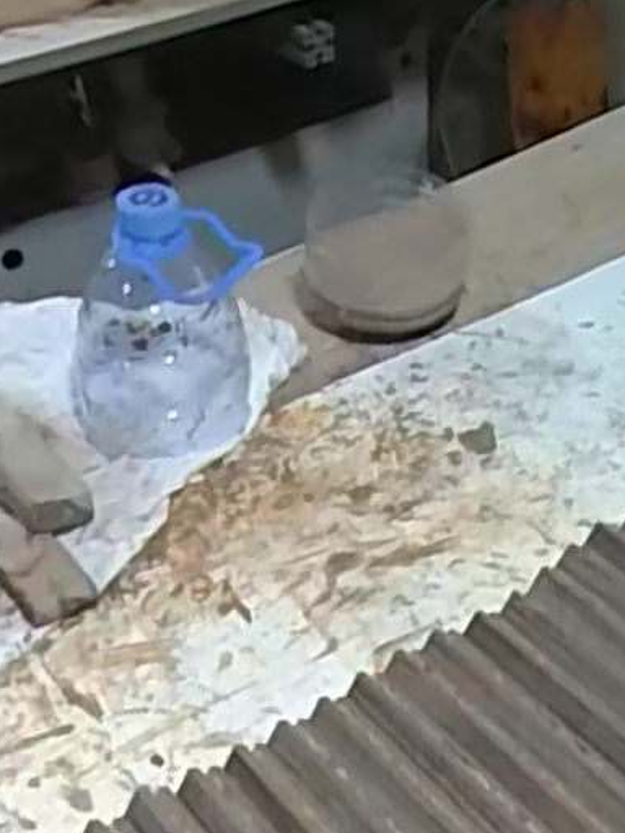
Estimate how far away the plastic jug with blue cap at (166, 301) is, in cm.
62.5
